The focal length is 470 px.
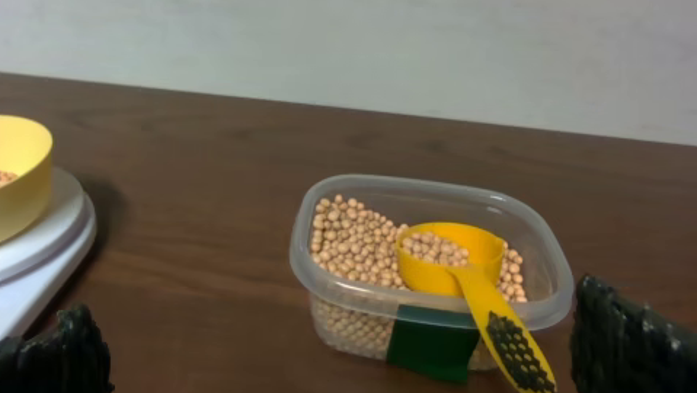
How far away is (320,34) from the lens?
57.0 cm

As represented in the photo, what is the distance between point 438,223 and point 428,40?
322 mm

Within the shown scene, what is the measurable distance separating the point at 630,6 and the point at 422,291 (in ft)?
1.620

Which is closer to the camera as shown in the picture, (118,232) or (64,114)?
(118,232)

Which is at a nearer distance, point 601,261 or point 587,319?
point 587,319

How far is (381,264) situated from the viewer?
0.297 meters

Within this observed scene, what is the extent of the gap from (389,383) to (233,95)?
17.55 inches

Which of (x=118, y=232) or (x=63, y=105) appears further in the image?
(x=63, y=105)

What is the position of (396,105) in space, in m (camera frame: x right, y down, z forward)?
(0.062, -0.120, 0.619)

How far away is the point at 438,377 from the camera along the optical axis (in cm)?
29.1

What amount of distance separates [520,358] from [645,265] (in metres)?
0.273

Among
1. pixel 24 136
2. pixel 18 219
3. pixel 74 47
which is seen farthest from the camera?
pixel 74 47

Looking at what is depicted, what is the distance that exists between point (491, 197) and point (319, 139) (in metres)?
0.257

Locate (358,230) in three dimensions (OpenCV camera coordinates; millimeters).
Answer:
(6, 22, 317)

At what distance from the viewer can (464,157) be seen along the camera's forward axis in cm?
54.3

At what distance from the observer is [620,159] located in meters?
0.583

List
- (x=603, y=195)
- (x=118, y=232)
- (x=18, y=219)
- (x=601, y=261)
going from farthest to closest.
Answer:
(x=603, y=195) > (x=601, y=261) > (x=118, y=232) > (x=18, y=219)

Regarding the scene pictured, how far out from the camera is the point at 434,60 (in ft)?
1.920

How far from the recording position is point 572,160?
22.26 inches

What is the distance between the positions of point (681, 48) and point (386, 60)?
351 millimetres

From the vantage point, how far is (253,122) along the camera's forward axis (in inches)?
21.85

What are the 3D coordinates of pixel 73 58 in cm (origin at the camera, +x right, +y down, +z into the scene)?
(-36.3, -18.1, 59.1)

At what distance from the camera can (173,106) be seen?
0.569 metres
